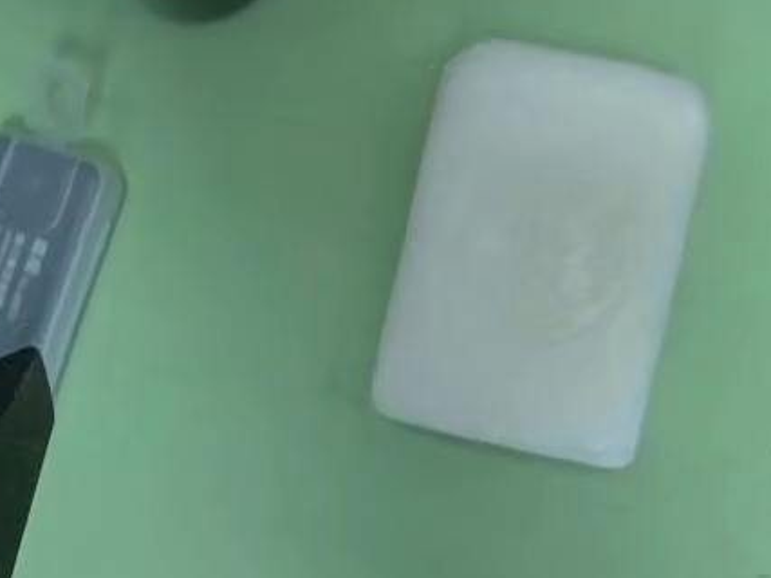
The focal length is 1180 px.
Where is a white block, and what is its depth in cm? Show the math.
Pixel: (564, 147)
Edge pixels: (499, 445), (587, 56)
Apparent span = √((587 − 499)² + (445 − 56)²) = 399 px
Real span ≈ 8.5 cm
Distance from the camera = focal length × real span ÷ apparent span = 1180 × 8.5 ÷ 399 = 25.1 cm
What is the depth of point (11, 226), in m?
0.29
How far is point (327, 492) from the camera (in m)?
0.29
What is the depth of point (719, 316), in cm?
27.3
